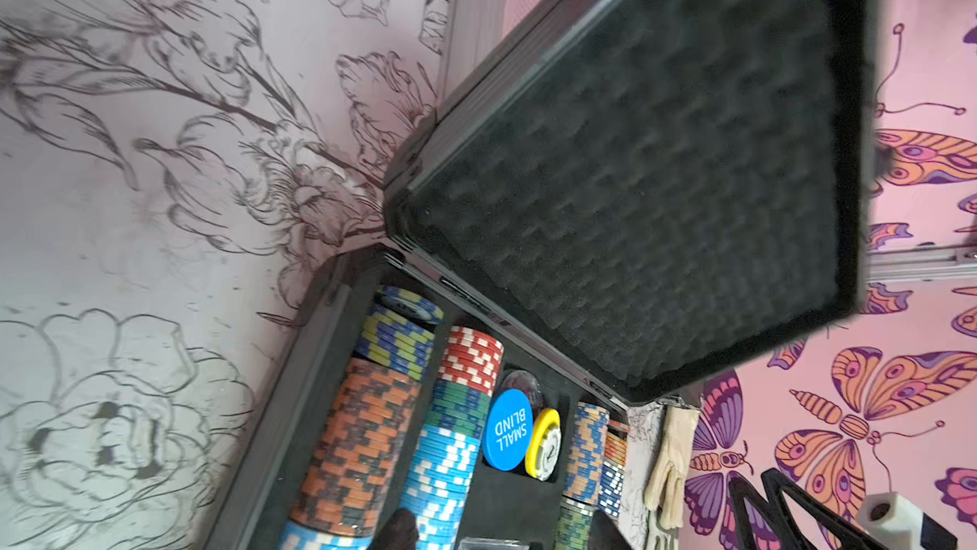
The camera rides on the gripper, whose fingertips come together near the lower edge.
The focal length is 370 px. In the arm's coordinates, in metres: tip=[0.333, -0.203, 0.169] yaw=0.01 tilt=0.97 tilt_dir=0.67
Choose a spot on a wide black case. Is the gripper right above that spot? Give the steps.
Wide black case: at (611, 179)
Going straight down, the gripper lands at: (333, 457)
Error right in the image ≈ 0.119 m
Error up in the image ≈ 0.131 m
Image right, in the arm's axes = (cos(yaw), sin(yaw)) = (cos(0.01), sin(0.01)) = (1.000, 0.010)
Image up, in the arm's axes = (-sin(yaw), cos(yaw)) = (-0.010, 1.000)
Move = error right × image right + error up × image up = 0.119 × (1.000, 0.010) + 0.131 × (-0.010, 1.000) = (0.118, 0.132) m
Target = tip + move = (0.333, -0.203) + (0.118, 0.132) = (0.451, -0.071) m
Length of the move = √(0.118² + 0.132²) = 0.177 m
Lined up (within 0.02 m)? 0.177 ≥ 0.02, so no
